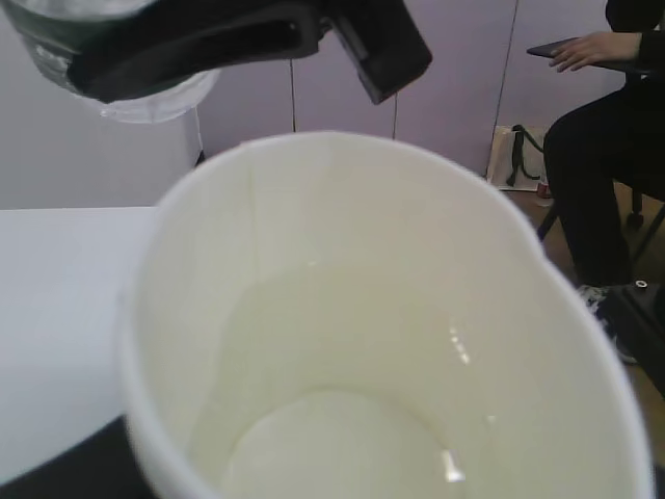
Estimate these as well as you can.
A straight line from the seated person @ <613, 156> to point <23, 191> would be one hundred twenty-five centimetres long.
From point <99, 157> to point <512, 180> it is one hundred fifty-three centimetres.
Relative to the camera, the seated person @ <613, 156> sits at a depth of one hundred twenty-three centimetres.
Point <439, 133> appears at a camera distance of two hundred five centimetres.
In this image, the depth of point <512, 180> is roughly two hundred four centimetres.
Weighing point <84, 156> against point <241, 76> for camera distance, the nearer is point <84, 156>.
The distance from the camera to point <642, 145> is one hundred nineteen centimetres.
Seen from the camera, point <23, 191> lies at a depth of eighty-five centimetres.
